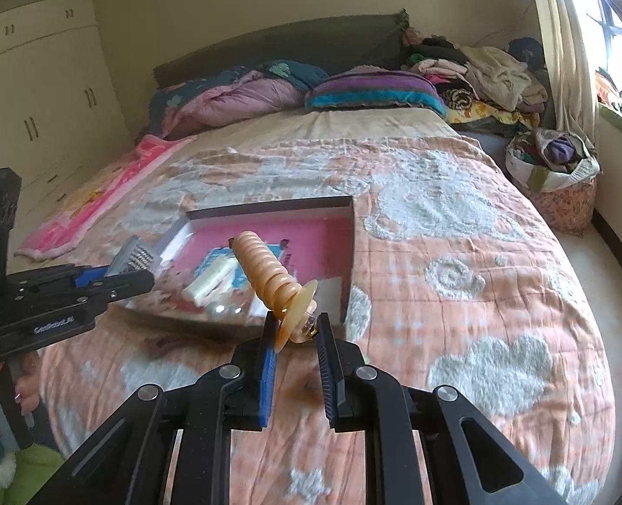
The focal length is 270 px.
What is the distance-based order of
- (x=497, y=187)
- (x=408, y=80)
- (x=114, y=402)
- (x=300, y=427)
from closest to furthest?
(x=300, y=427) → (x=114, y=402) → (x=497, y=187) → (x=408, y=80)

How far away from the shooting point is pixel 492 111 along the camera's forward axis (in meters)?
1.116

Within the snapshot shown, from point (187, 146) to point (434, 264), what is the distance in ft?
3.875

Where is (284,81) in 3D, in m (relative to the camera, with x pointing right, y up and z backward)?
(-0.123, 0.857, -1.140)

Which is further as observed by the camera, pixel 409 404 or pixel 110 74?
pixel 110 74

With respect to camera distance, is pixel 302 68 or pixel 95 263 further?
pixel 302 68

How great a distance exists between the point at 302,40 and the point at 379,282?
202.1cm

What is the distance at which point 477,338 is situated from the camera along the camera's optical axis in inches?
8.77

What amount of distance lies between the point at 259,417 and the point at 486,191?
1.711ft

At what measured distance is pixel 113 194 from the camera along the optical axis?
742mm

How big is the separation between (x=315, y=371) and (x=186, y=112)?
138.6 cm

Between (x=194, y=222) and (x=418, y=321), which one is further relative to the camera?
(x=194, y=222)

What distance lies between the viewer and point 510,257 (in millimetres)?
282

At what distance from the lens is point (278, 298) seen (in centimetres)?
12.0

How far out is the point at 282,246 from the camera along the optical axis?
378 millimetres

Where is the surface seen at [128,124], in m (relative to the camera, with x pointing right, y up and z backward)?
(-2.011, 1.440, -2.212)

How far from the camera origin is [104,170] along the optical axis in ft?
4.041

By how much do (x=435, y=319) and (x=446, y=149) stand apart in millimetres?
511

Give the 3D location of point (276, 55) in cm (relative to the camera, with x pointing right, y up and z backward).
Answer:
(-23.9, 149.1, -160.3)

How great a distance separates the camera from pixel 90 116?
1.713 m

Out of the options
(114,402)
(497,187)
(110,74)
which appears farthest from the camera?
(110,74)

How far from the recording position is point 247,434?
194mm

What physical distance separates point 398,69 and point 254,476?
84.16 inches
